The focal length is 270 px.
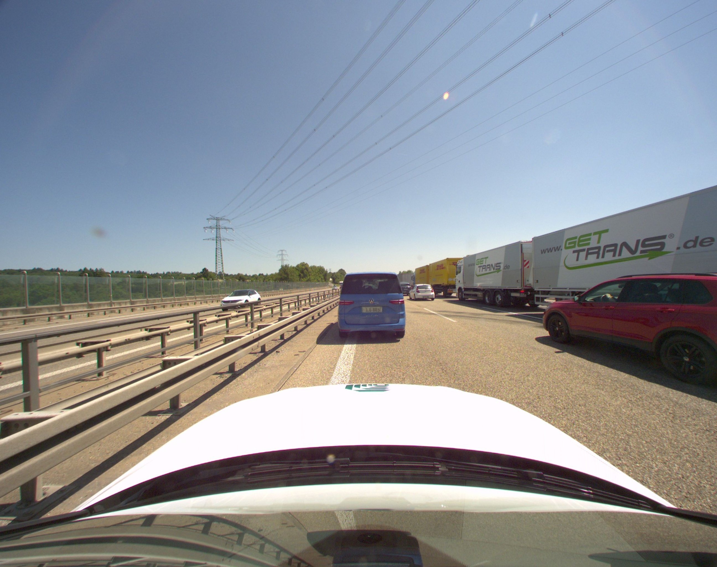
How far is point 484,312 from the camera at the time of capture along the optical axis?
44.9 ft

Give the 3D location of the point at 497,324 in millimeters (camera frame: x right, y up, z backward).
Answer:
(4814, -1513, -9668)

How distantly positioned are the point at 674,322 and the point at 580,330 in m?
1.98

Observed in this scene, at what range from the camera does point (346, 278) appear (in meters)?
7.34

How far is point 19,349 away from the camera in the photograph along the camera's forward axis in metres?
8.66

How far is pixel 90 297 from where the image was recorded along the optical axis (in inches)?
902

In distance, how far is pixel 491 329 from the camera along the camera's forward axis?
862 centimetres

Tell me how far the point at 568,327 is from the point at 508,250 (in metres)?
10.1

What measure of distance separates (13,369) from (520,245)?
55.1ft

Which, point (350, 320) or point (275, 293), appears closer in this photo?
point (350, 320)

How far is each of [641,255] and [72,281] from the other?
1365 inches

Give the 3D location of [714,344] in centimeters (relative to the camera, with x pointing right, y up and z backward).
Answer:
(476, -84, -364)

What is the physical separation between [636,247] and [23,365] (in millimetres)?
13400

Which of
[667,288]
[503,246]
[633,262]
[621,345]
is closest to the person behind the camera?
[667,288]

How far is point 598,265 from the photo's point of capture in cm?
944

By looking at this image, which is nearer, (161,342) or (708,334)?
(708,334)

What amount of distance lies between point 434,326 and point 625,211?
683cm

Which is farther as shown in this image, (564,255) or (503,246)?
(503,246)

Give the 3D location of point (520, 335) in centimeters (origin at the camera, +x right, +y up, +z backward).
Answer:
(446, -151, -761)

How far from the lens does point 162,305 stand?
29.3 m

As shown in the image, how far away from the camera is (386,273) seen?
23.4 feet

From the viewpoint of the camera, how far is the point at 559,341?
6.63m

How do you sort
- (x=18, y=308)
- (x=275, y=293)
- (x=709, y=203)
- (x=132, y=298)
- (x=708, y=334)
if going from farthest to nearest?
(x=275, y=293)
(x=132, y=298)
(x=18, y=308)
(x=709, y=203)
(x=708, y=334)
